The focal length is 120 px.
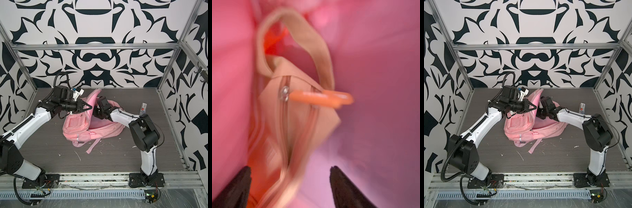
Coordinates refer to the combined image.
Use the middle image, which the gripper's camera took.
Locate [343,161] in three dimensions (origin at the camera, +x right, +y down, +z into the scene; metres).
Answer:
(0.032, 0.066, 0.153)

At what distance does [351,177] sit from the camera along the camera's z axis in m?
0.082

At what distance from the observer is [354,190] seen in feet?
0.253

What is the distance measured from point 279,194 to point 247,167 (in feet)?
0.158

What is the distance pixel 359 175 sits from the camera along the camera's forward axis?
14.7 centimetres

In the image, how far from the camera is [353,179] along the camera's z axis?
8.1cm

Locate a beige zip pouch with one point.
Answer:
(294, 117)

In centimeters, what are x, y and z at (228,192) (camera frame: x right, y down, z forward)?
(-4.9, 4.7, 5.6)

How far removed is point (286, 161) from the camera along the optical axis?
0.358 ft

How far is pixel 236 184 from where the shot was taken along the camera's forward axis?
63mm

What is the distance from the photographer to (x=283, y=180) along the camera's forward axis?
0.110 metres

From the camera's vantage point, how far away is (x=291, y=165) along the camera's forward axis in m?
0.108
